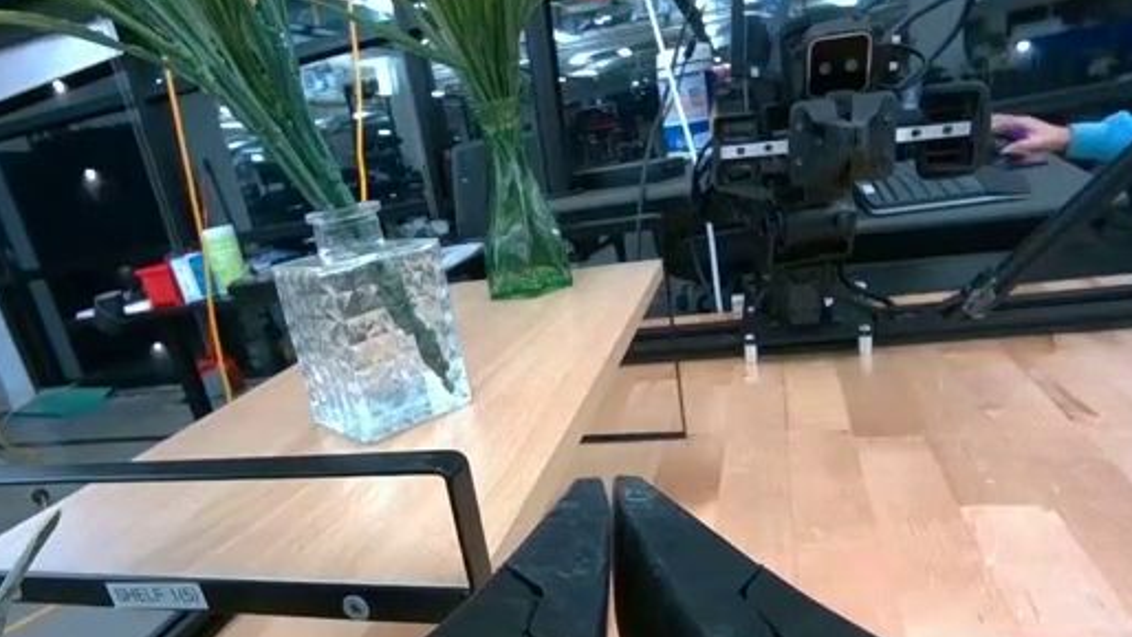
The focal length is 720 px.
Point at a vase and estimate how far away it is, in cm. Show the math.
Position in the image: (366, 296)
Edge pixels: (344, 210), (399, 430)
Size in the image = √((399 − 344)² + (430 − 210)²) = 227 px
Actual size ≈ 8.8 cm
Distance from the camera = focal length × actual size ÷ size in the image = 720 × 8.8 ÷ 227 = 27.9 cm
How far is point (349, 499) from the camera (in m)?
0.24
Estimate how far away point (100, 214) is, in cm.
343.5
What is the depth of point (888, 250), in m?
0.94
